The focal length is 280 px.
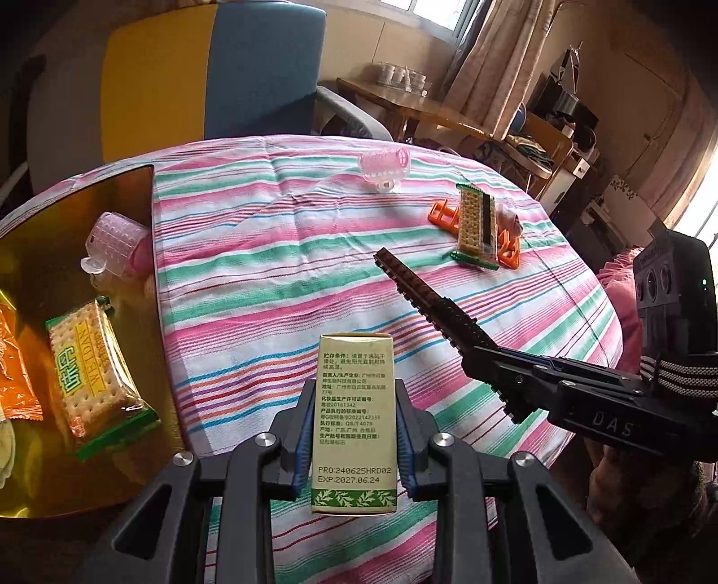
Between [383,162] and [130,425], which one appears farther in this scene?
[383,162]

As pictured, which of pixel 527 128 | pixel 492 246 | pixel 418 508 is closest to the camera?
pixel 418 508

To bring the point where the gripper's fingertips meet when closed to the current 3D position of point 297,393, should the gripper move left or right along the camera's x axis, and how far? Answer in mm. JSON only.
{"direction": "left", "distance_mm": 34}

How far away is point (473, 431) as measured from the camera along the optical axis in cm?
17.0

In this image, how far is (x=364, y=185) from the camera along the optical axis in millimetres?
336

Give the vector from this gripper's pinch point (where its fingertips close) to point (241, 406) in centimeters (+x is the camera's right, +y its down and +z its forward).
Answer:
(-6.7, 2.0, 1.9)

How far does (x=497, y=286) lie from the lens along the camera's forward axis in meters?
0.280

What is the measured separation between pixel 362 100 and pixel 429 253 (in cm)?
113.7

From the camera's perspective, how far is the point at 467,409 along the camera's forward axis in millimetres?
181

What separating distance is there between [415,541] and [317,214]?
295mm

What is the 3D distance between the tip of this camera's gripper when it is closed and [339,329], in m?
0.072

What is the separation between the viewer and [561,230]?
1761mm

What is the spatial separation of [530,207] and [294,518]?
65.5 centimetres

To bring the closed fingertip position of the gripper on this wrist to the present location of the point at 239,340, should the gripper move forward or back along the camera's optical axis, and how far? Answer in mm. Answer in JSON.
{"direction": "forward", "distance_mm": 43}

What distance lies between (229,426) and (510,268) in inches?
13.66

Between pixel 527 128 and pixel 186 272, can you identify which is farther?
pixel 527 128

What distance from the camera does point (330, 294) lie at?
0.710ft

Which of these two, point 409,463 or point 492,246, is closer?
point 409,463

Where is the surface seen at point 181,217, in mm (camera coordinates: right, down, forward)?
(-174, -98, 229)

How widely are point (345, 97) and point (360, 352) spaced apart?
1306 mm

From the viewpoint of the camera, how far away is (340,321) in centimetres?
20.3

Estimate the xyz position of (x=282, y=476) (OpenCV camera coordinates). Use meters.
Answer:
(-0.021, 0.047, 0.068)

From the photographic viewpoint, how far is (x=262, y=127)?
735mm

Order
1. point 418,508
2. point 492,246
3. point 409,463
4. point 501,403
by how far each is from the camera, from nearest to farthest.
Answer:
point 409,463 < point 418,508 < point 501,403 < point 492,246

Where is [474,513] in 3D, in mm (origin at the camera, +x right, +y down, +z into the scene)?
(29, 47, 48)

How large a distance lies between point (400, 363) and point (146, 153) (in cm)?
46.3

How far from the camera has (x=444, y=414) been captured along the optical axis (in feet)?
0.574
